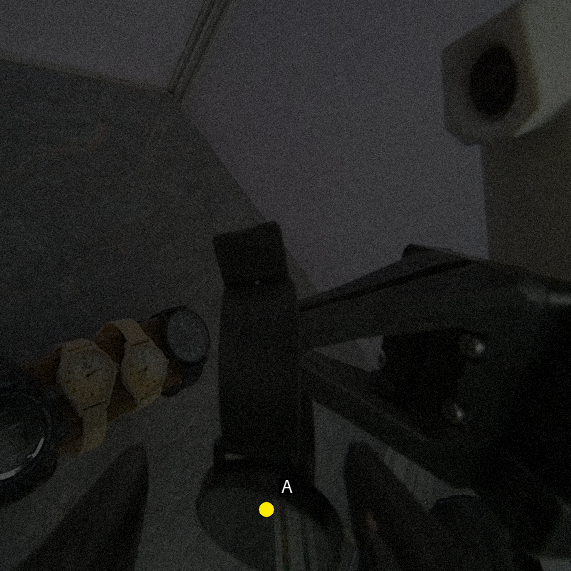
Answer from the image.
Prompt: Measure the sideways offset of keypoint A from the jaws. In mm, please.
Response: 6 mm right

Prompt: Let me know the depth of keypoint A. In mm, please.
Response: 79 mm

